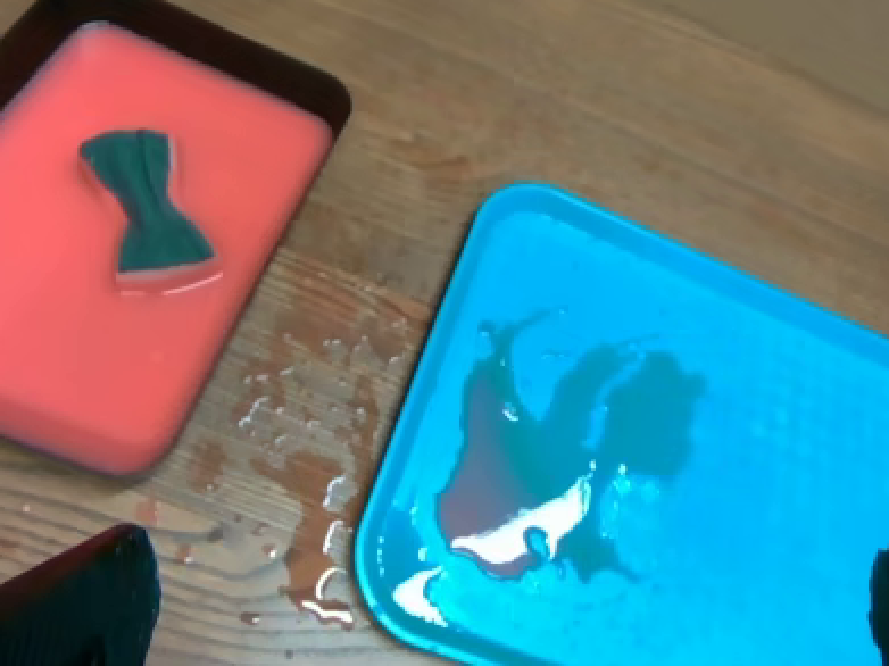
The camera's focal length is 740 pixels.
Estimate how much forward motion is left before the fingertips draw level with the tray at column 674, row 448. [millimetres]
Around 313 millimetres to go.
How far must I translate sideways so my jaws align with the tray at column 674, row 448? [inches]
Estimate: 4.0 inches to the right.
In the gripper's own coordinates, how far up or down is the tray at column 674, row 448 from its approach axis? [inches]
Move the gripper 8.6 inches down.
